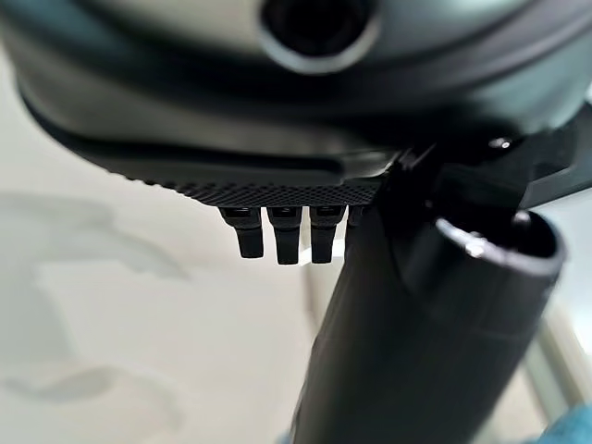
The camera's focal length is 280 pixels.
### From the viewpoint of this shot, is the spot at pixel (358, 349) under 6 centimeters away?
Nope.

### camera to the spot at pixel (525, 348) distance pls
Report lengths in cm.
The spot at pixel (525, 348) sits about 7.1 centimeters away.

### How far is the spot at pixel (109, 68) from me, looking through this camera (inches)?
Roughly 1.9 inches.

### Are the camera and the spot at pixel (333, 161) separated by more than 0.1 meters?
Nope.

